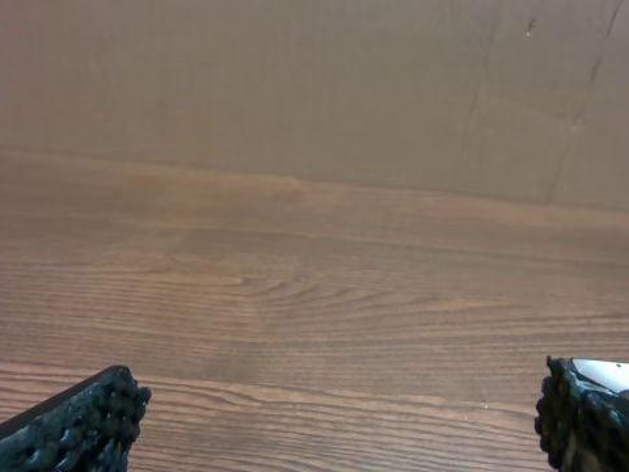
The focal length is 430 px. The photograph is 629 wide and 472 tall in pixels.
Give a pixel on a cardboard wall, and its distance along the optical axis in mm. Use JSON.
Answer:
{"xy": [343, 91], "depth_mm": 569}

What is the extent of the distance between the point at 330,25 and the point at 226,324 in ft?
1.278

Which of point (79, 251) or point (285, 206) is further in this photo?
point (285, 206)

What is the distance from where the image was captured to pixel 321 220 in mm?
519

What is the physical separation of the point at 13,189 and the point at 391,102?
485mm

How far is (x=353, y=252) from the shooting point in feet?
1.513

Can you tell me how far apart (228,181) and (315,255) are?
21.2 centimetres

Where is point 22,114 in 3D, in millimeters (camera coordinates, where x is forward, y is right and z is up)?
(628, -412, 172)

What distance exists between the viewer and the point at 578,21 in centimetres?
50.1

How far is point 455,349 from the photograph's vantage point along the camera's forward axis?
1.122ft

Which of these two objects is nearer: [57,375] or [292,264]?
[57,375]

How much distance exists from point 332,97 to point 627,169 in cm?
43.8

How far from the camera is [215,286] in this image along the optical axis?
1.307 feet

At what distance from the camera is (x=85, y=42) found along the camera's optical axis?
570 mm

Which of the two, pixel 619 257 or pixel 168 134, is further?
pixel 168 134

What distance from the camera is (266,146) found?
616mm

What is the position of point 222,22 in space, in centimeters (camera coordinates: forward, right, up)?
(54.2, -11.5, 26.8)

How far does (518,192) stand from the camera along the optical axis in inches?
24.18
